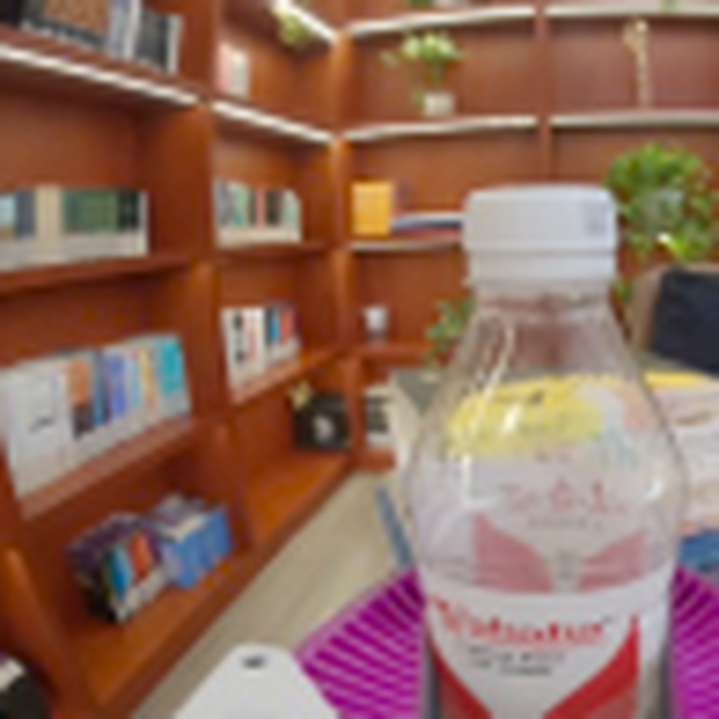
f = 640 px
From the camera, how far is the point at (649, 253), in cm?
205.6
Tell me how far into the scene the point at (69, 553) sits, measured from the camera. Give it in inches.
59.0
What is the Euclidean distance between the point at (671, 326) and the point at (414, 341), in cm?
175.2
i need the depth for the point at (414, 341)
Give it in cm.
268.0
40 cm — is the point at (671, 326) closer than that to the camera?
Nope
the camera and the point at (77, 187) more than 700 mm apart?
Yep
